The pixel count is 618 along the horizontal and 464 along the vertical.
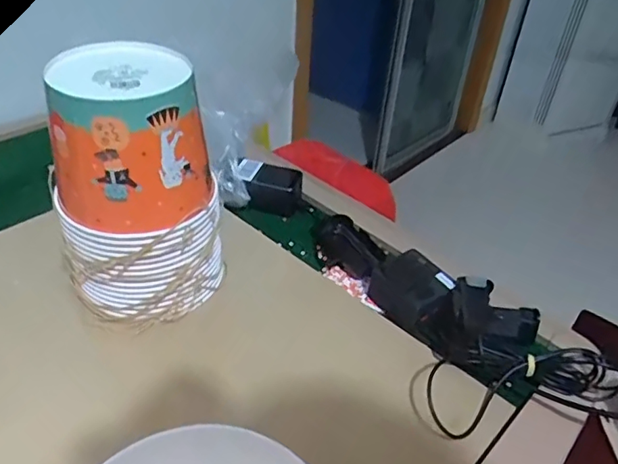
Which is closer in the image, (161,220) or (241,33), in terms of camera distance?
(161,220)

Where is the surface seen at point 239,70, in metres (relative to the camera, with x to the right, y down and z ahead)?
(-0.209, -0.484, 1.614)

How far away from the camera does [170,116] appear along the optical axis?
477 millimetres

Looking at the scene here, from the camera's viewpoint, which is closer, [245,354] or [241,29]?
[245,354]

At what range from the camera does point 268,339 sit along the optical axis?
567 millimetres

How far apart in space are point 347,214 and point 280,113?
0.940 metres

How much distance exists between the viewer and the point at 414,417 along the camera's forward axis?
1.715ft

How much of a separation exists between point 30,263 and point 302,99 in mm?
1073

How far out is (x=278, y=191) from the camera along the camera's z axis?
2.462ft

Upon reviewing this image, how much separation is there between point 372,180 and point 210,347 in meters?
0.688

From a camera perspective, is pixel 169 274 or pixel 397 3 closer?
pixel 169 274

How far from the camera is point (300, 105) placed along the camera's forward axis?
1.583 m

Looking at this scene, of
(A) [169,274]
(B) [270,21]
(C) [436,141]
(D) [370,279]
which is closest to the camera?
(A) [169,274]

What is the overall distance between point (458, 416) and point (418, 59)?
6.916ft

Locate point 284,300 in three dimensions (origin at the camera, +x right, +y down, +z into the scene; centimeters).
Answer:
(-2.8, 7.9, 62.0)

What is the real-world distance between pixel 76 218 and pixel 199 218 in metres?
0.117

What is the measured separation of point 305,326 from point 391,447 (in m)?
0.150

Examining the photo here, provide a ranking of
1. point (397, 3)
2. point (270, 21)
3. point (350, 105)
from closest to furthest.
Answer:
point (270, 21)
point (397, 3)
point (350, 105)

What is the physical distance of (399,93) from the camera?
220.1 cm

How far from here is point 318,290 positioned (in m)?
0.638

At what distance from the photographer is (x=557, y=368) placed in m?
0.546

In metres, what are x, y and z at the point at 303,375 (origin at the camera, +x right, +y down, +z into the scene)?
(-0.005, 0.143, 0.537)

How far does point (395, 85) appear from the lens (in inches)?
87.40
